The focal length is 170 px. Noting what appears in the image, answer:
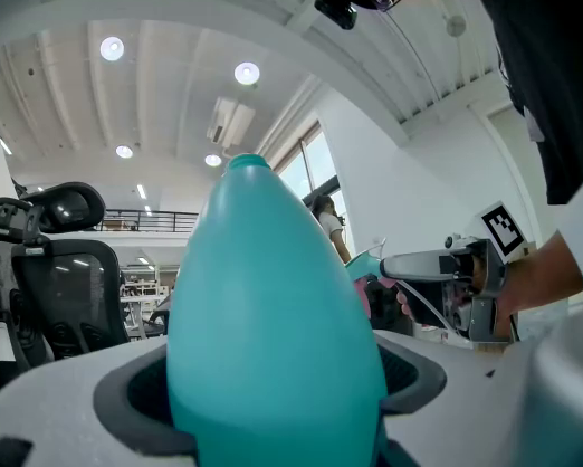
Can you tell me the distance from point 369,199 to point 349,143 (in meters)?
1.114

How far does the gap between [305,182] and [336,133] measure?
1.457 metres

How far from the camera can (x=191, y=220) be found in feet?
17.274

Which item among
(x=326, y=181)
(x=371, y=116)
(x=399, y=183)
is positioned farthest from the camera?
(x=326, y=181)

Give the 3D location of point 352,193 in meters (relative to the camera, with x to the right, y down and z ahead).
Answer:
(1.020, -0.674, 2.766)

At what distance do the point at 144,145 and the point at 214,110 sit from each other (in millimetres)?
2869

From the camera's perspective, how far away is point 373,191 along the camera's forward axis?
97.06 inches

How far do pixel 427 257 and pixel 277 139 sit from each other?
16.964 feet

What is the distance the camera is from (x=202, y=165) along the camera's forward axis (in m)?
5.751

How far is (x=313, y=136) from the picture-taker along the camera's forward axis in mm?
4077

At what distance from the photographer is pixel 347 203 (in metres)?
2.825

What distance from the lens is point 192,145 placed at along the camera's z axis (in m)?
4.855

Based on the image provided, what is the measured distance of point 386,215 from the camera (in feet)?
7.506

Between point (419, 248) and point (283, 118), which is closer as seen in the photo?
point (419, 248)

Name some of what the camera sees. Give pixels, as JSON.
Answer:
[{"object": "bottle", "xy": [271, 358]}]

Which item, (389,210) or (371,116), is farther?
(389,210)

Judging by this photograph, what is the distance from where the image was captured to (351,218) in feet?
9.068

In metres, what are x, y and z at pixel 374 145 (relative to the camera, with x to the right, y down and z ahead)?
(1.304, -1.390, 2.413)
